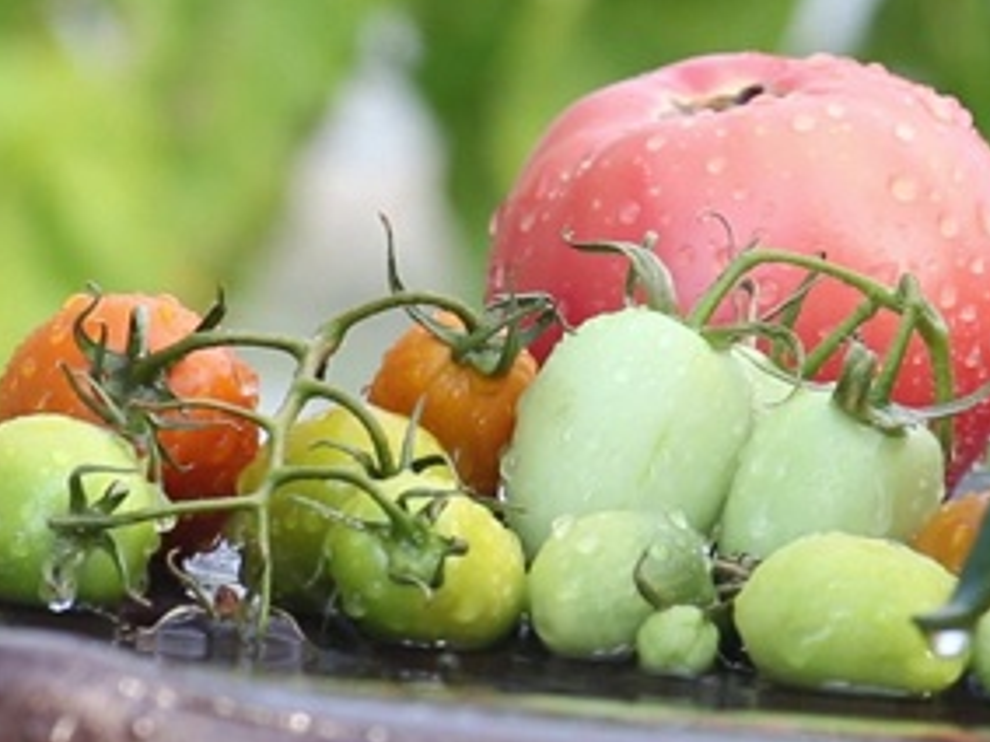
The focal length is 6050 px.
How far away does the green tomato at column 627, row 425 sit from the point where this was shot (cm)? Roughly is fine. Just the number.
92
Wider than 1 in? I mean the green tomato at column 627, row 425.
Yes.
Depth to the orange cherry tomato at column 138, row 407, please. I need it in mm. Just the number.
929
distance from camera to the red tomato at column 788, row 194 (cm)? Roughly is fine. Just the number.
101
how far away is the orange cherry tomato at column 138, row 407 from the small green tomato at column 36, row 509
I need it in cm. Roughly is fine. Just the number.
3
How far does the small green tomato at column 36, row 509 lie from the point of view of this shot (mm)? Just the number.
906
